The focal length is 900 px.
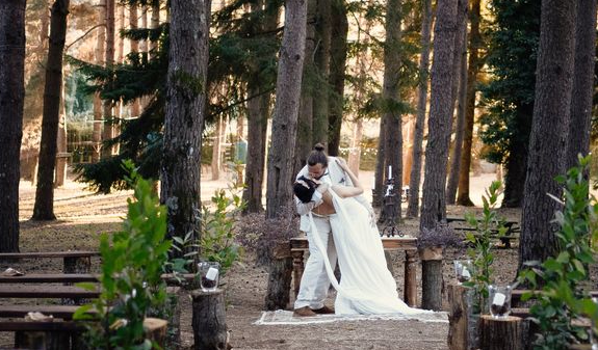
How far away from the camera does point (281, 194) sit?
1557 centimetres

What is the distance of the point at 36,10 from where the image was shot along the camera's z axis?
3198cm

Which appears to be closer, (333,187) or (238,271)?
(333,187)

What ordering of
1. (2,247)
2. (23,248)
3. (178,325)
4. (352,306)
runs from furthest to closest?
(23,248) > (2,247) > (352,306) > (178,325)

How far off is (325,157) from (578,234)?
6.05 meters

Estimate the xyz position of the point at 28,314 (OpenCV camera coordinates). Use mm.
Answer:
(-1770, 915, 6027)

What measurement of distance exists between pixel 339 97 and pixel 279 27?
2277mm

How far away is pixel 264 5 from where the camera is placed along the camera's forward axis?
20753 mm

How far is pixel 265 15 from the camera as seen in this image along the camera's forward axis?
2031 centimetres

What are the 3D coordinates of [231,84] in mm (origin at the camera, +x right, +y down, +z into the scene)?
(-1554, -2089, 21013)

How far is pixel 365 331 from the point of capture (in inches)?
394

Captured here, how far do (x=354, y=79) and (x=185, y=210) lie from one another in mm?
12666

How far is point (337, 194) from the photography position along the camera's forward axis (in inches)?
452

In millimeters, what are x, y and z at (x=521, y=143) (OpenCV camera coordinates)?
(6728, -945, 27026)

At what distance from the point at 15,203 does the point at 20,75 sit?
1995 mm

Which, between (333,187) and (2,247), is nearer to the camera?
(333,187)

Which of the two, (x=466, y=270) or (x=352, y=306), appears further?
(x=352, y=306)

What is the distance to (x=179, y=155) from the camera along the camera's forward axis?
9.80m

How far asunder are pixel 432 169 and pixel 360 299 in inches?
261

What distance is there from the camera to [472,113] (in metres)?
31.8

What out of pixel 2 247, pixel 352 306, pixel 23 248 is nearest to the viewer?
pixel 352 306

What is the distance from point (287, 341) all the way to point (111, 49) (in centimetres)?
2127

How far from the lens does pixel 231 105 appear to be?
2055 centimetres
